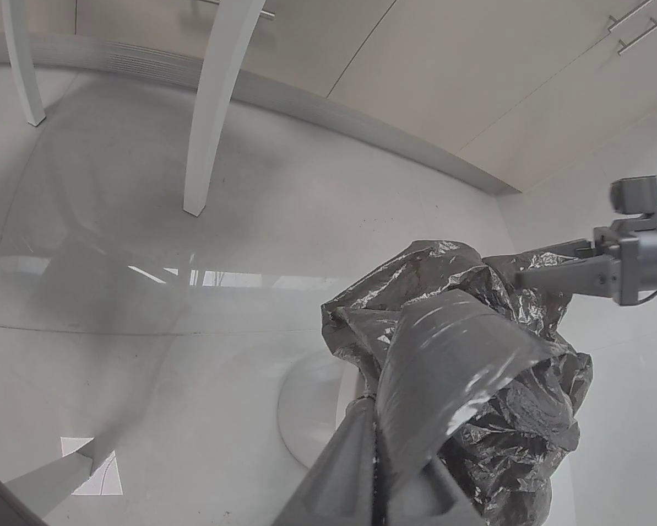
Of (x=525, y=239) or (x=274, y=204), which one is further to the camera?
(x=525, y=239)

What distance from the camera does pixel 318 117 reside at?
60.3 cm

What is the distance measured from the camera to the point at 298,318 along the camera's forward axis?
1.425 feet

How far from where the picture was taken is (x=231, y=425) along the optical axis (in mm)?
333

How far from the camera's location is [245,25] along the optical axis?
176 millimetres

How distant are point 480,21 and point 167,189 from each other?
574mm

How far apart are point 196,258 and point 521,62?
0.673 metres

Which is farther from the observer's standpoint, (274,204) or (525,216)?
(525,216)

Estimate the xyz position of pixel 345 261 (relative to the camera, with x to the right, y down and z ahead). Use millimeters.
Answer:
(30, -3, 518)

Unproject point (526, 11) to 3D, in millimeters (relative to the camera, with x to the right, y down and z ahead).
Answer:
(315, -428, 304)

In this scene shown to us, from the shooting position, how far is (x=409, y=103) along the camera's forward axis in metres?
0.515

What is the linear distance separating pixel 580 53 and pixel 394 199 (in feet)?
1.745

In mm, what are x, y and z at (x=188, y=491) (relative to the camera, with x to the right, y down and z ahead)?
(-176, 268, 271)

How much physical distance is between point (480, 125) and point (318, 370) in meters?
0.630

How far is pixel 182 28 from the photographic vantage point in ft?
1.101

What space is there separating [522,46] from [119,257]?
74.3cm

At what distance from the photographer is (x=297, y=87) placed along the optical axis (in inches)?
18.51

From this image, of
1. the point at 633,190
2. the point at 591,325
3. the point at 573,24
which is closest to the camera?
the point at 633,190

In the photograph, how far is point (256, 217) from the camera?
0.467 metres

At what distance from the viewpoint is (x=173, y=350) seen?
1.112ft

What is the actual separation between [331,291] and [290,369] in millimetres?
147

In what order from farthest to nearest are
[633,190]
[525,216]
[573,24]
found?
1. [525,216]
2. [573,24]
3. [633,190]

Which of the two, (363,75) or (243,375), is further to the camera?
(363,75)
